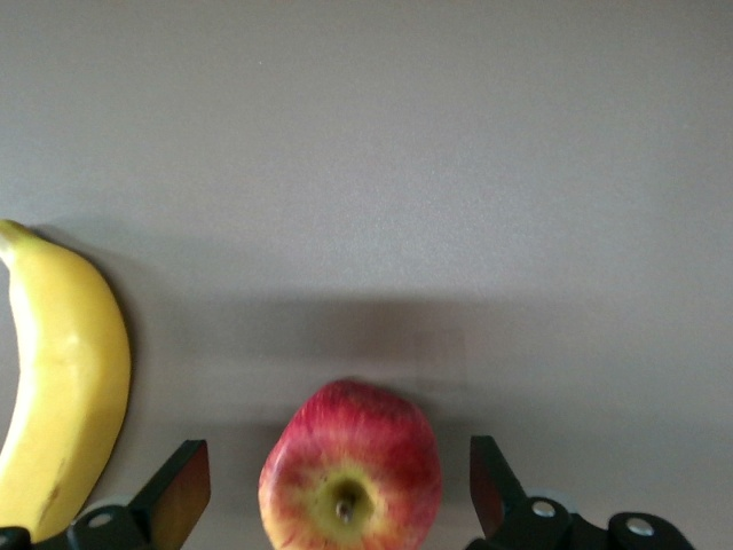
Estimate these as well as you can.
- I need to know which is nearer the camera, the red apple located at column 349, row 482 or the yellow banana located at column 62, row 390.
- It's the red apple.
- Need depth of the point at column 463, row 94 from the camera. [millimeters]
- Looks like 200 millimeters.
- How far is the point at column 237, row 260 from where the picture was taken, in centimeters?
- The point at column 237, row 260 sits about 21.0 centimeters away.
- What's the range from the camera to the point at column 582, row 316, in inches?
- Roughly 7.8 inches.
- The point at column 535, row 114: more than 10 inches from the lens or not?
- nope
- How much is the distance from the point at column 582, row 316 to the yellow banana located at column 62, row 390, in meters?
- Straight line: 0.228 meters.
